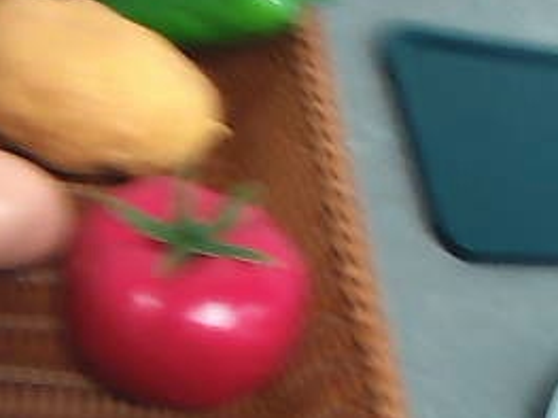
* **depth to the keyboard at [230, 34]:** not found
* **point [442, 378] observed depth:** 419mm
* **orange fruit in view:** yes
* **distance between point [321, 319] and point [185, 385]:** 64mm
